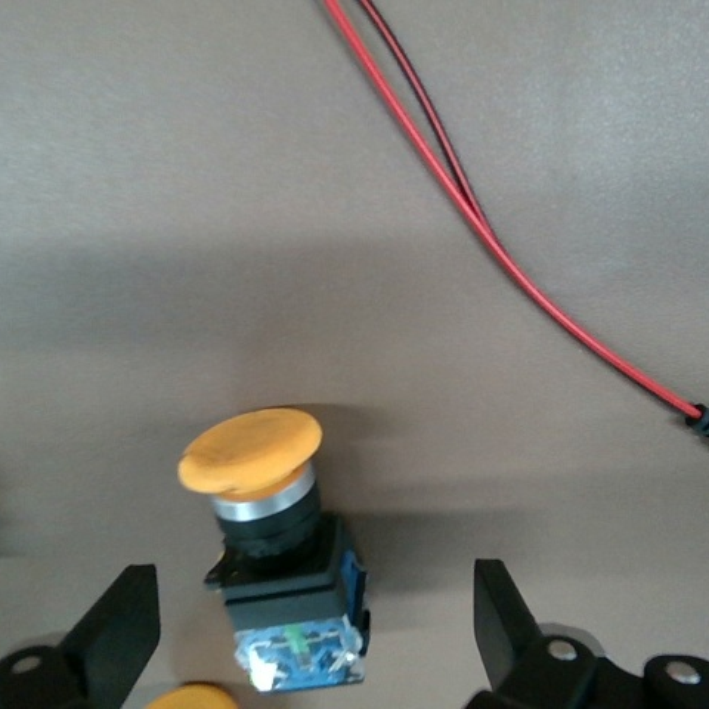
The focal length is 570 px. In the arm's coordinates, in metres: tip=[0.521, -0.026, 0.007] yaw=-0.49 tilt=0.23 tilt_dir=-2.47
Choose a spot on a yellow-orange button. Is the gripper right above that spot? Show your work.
Yellow-orange button: pixel (271, 517)
Where the gripper would land: (318, 577)
Error right in the picture ≈ -0.009 m
Error up in the picture ≈ 0.028 m
Picture right, in the arm's axes = (cos(yaw), sin(yaw)) = (cos(-0.49), sin(-0.49)) = (0.882, -0.471)
Picture up, in the arm's axes = (-sin(yaw), cos(yaw)) = (0.471, 0.882)
Move = error right * picture right + error up * picture up = -0.009 * (0.882, -0.471) + 0.028 * (0.471, 0.882) = (0.005, 0.029) m
Target = tip + move = (0.521, -0.026) + (0.005, 0.029) = (0.526, 0.003) m
Distance to move = sqrt(0.005^2 + 0.029^2) = 0.029 m
Lined up (within 0.02 m)? 0.029 >= 0.02, so no
